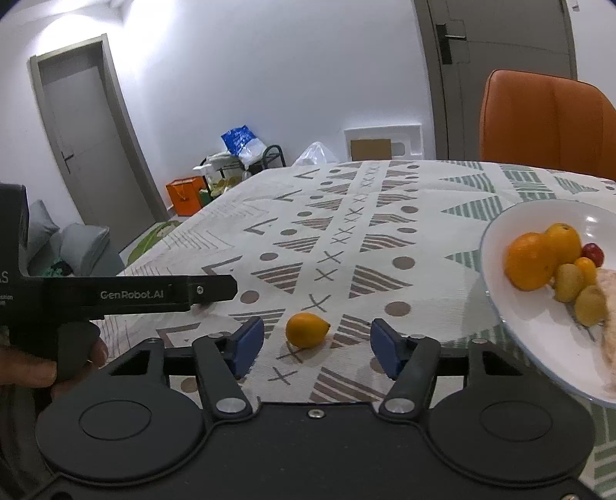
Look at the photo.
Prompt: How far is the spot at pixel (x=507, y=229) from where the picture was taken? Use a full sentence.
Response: The camera is separated from the spot at pixel (x=507, y=229) by 0.6 ft.

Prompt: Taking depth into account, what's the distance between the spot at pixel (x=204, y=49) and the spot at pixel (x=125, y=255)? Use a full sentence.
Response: Between the spot at pixel (x=204, y=49) and the spot at pixel (x=125, y=255), the distance is 5.8 ft.

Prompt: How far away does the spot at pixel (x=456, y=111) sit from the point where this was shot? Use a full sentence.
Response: Measured from the camera, the spot at pixel (x=456, y=111) is 4.1 ft away.

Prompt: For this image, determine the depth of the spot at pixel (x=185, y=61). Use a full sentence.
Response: The distance between the lens and the spot at pixel (x=185, y=61) is 5.4 ft.

